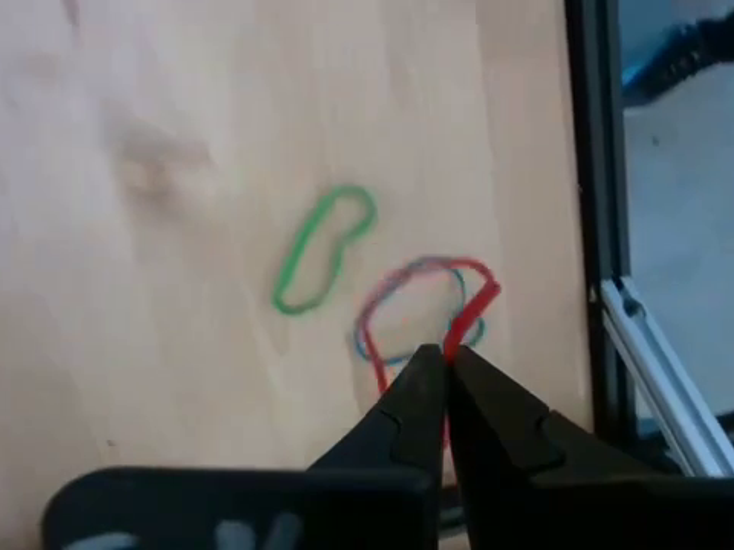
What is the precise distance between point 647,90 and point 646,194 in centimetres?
5.7

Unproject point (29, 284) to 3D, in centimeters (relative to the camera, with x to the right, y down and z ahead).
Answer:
(-16.4, 0.5, 24.4)

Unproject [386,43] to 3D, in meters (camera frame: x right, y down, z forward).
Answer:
(0.010, -0.115, 0.246)

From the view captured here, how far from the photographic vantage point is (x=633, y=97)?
10.45 inches

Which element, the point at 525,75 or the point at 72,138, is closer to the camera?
the point at 72,138

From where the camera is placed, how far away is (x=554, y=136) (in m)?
0.267

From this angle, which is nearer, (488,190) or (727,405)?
(488,190)

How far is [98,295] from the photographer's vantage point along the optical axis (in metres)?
0.249

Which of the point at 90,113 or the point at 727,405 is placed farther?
the point at 727,405

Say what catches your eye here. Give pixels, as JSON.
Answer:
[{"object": "red rubber band", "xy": [474, 315]}]

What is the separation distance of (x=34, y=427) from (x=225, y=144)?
17.6 cm

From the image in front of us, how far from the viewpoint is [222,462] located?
27.5 centimetres

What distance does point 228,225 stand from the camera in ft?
0.826

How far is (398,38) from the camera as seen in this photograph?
0.246m

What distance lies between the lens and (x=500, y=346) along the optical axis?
0.286 m

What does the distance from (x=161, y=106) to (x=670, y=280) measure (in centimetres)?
29.7

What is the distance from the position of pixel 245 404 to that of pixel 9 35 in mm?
204

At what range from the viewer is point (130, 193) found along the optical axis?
0.242 m
